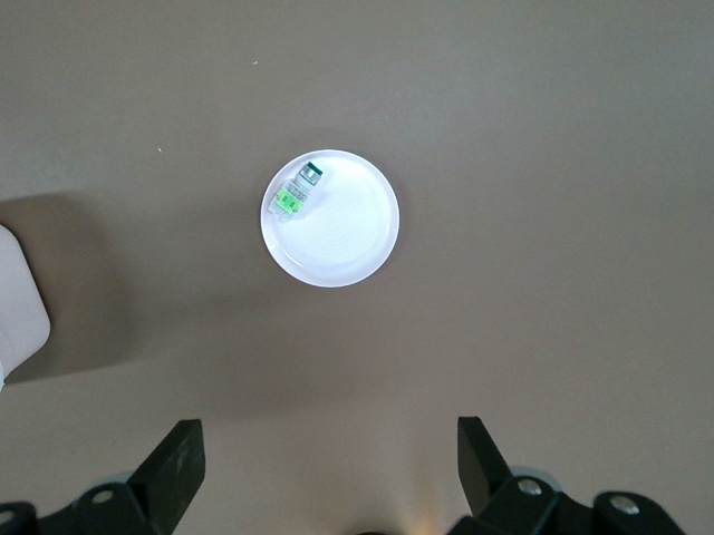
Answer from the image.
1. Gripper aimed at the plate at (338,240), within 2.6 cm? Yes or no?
no
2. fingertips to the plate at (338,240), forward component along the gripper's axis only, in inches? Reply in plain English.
Depth-wise, along the approach, the plate at (338,240) lies in front of the fingers by 17.5 in.
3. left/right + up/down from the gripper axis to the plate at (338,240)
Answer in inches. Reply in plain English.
The sideways and vertical offset from the gripper's axis to the plate at (338,240) is 0.5 in to the left and 1.9 in up.
